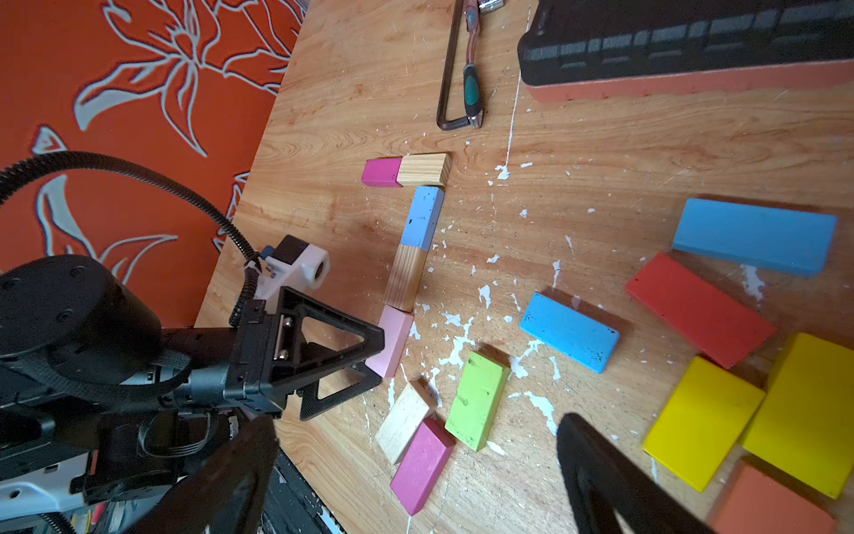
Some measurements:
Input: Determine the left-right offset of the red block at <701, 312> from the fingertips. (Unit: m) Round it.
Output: right 0.16 m
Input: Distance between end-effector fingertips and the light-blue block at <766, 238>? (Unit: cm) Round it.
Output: 21 cm
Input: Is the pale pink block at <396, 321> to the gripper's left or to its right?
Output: left
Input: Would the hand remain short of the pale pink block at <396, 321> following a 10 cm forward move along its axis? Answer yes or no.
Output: yes
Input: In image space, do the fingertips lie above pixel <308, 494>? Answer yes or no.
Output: yes
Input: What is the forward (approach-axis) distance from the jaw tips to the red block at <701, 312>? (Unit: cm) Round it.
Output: 8 cm
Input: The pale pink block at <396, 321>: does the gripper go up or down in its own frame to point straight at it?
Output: down
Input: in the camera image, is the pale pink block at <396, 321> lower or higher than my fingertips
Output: higher
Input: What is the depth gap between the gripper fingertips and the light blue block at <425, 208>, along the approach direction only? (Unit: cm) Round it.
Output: 23 cm
